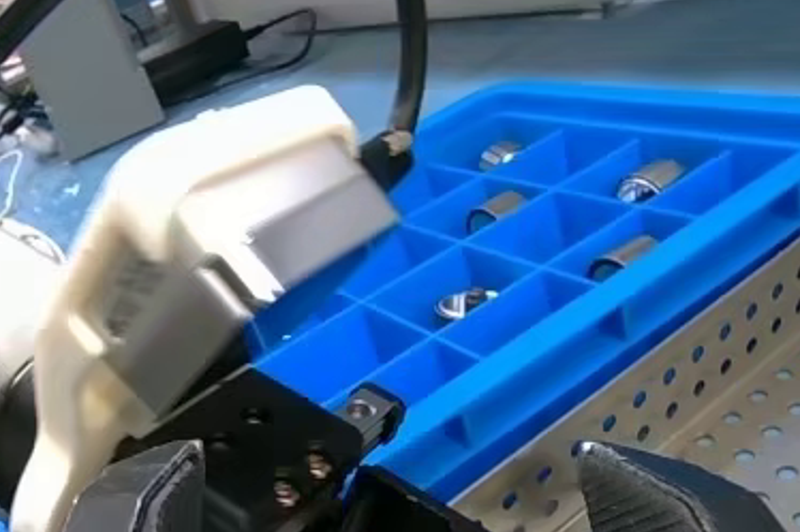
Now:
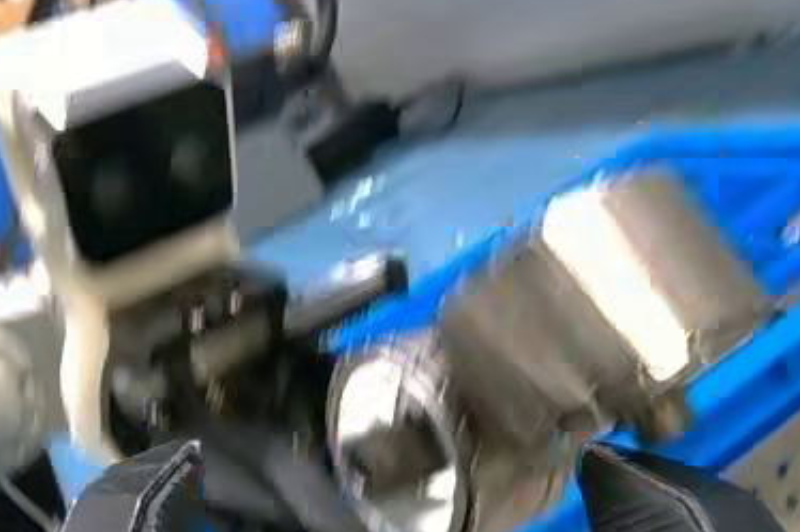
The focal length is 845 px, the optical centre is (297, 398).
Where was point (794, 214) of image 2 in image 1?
[631, 174]
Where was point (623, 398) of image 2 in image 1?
moved
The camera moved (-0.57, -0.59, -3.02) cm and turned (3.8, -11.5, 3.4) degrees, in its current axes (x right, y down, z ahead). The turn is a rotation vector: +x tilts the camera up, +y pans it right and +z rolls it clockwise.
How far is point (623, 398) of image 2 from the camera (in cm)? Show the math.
Match in image 1: it moved, so can't triangulate
Estimated depth ~ 10.0 cm
